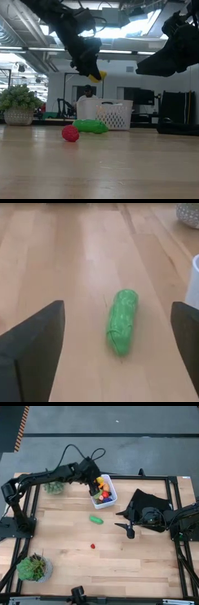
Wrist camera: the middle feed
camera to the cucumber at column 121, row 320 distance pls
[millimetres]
About 258 mm from the camera.
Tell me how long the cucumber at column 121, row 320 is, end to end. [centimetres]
About 8 cm, I think.
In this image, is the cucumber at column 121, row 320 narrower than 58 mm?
Yes.
